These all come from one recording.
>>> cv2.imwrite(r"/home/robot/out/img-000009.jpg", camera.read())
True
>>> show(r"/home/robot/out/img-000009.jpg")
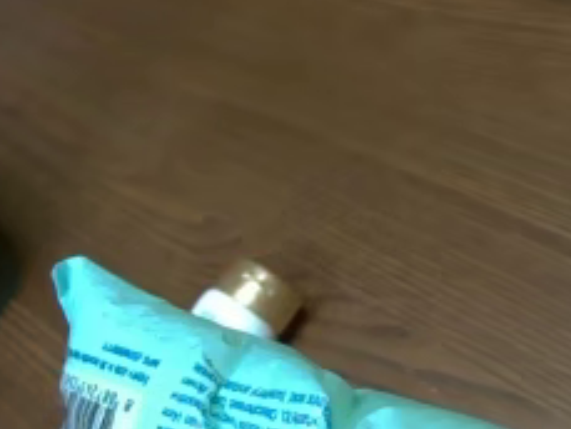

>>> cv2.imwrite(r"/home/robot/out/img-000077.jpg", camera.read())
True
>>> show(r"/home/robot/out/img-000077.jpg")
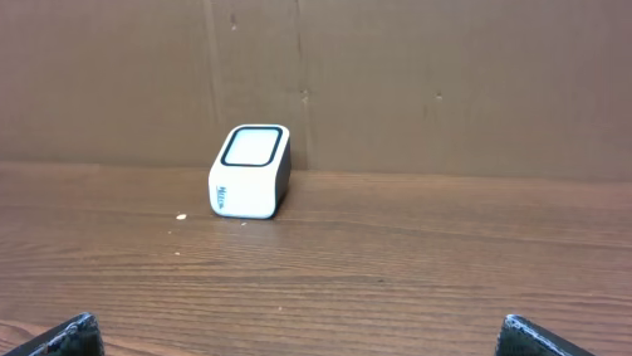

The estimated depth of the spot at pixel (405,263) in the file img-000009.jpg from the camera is 0.480m.
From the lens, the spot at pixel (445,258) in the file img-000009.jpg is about 0.469m away.
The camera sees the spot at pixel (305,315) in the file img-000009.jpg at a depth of 0.493m.
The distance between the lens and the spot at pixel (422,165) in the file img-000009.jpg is 0.516m.
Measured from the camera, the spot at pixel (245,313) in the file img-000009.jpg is 0.461m away.
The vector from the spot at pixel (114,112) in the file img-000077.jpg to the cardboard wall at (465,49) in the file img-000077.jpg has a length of 0.585m.
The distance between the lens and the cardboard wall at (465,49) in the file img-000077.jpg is 0.559m.
